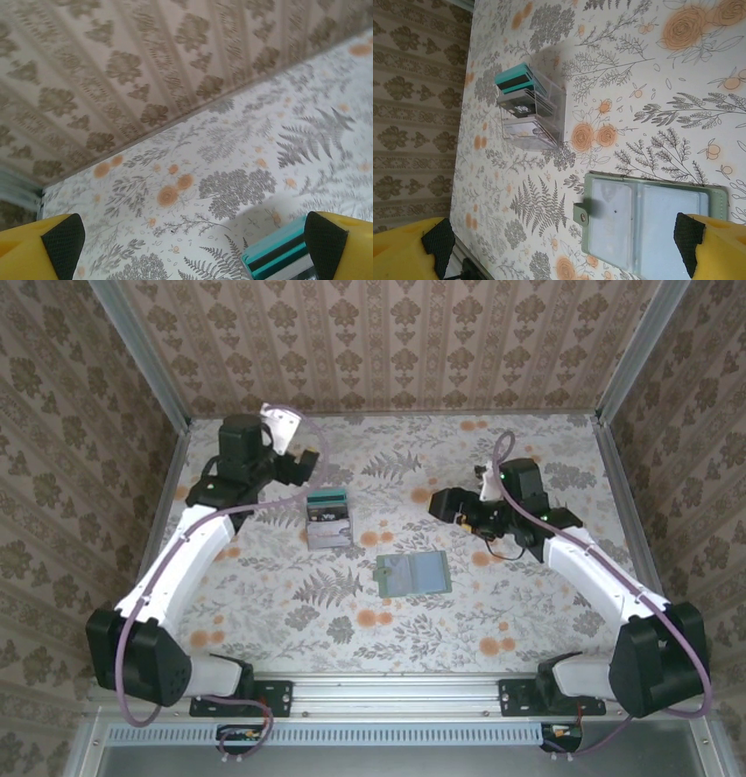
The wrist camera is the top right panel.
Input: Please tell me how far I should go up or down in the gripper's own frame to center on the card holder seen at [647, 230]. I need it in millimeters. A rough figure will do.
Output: Down by 114 mm
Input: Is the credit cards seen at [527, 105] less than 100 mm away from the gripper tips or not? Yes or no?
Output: No
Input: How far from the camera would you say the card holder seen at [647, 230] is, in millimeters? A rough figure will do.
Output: Roughly 235 mm
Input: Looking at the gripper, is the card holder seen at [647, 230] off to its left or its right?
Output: Right
